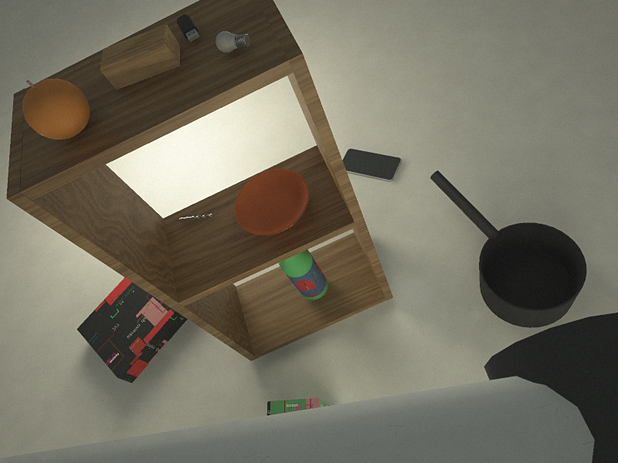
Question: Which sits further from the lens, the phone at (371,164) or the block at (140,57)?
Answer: the phone

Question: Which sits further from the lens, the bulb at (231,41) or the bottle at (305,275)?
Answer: the bottle

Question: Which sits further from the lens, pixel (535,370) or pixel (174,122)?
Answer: pixel (174,122)

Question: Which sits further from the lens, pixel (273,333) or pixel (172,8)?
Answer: pixel (172,8)

